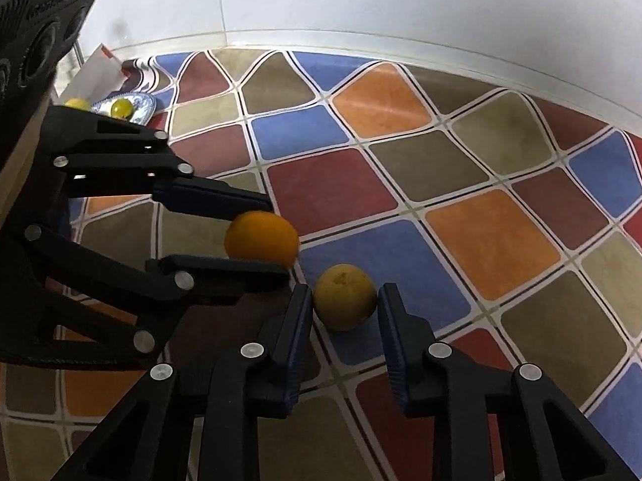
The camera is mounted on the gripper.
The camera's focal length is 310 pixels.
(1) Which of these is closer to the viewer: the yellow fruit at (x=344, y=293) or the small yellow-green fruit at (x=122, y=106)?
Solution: The yellow fruit.
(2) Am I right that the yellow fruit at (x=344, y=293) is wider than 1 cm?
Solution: Yep.
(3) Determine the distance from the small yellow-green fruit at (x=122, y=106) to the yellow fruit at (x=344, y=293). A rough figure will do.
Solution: Around 32 cm.
